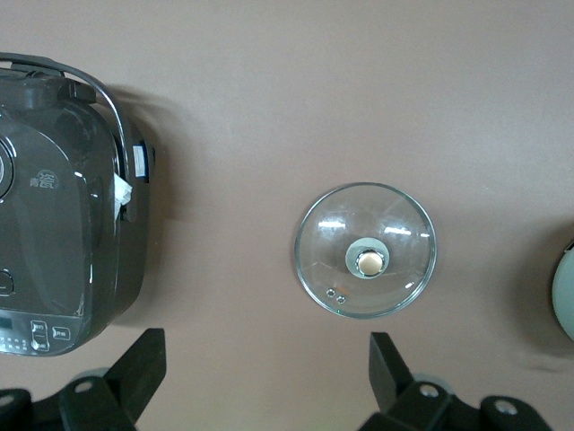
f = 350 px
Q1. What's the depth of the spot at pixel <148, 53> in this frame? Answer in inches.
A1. 21.8 inches

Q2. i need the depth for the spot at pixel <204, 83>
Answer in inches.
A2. 22.1 inches

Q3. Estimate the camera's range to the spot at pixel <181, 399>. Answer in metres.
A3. 0.663 metres

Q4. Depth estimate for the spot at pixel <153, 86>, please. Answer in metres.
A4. 0.564 metres

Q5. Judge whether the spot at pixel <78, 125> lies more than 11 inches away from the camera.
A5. yes

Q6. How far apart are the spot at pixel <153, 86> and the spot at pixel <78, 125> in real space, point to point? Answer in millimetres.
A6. 177 millimetres

